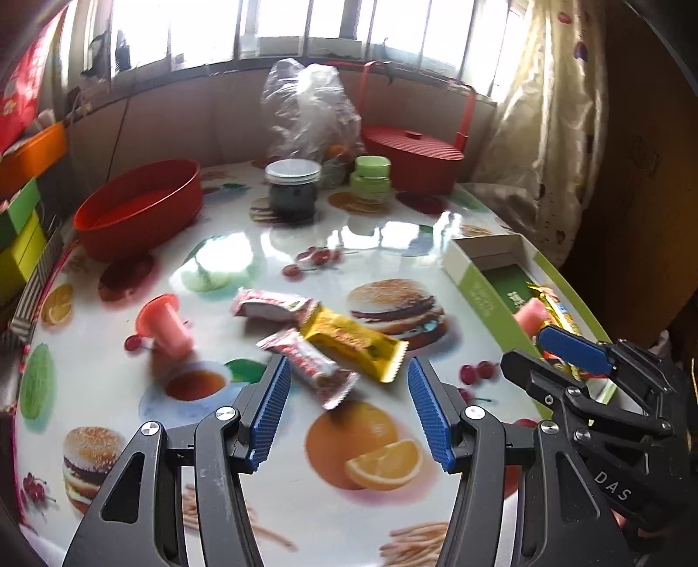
| the pink jelly cup at (165, 325) z-depth | 0.171 m |
| the metal lid at (292, 171) observed depth | 0.306 m |
| distant one of the yellow wafer bar at (356, 345), the spot at (389, 498) | The yellow wafer bar at (356, 345) |
| the red-and-white snack packet at (312, 364) depth | 0.181 m |
| the spot at (476, 463) depth (from camera) | 0.053 m |
| farther item, the desk at (271, 497) vs the spot at (281, 140) | The spot at (281, 140) |
| distance from camera to the spot at (218, 226) | 0.308 m |
| true distance the red-and-white snack packet at (312, 364) to the pink jelly cup at (165, 325) | 0.119 m |
